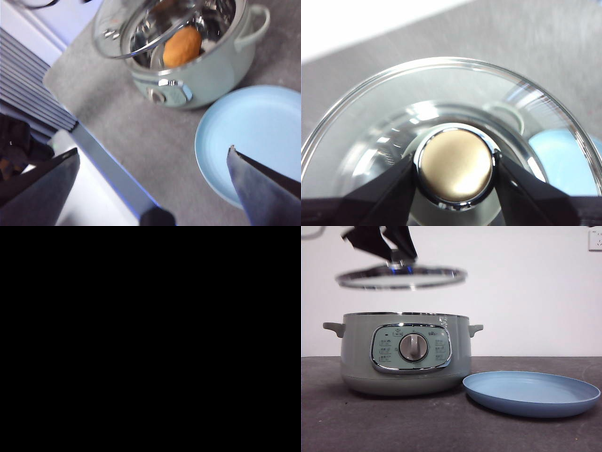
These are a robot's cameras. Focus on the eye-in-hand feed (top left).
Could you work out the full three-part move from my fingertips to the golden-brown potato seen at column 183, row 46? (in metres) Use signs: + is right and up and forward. (+0.054, +0.044, +0.294)
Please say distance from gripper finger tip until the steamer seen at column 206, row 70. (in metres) 0.237
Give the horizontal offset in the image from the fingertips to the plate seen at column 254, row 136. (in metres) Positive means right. +0.168
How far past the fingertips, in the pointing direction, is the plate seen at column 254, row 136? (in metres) 0.202
